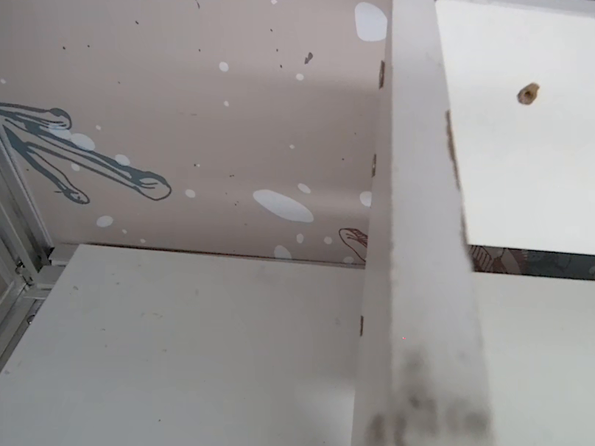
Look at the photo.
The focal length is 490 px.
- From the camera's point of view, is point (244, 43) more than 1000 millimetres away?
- no
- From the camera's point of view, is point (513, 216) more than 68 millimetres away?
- yes
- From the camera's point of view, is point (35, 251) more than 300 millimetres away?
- yes
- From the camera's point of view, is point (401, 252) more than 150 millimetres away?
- no
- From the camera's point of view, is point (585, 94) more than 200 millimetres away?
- no
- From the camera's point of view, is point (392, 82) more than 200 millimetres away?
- no
